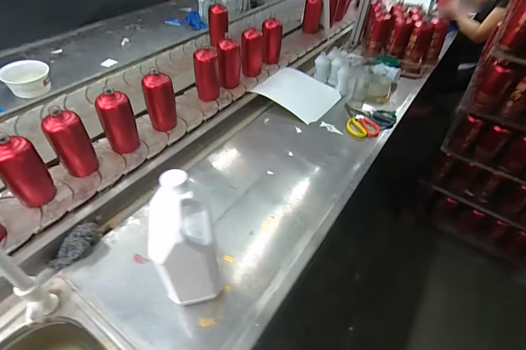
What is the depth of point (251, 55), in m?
1.149
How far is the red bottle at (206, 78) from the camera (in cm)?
105.0
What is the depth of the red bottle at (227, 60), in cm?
111.4
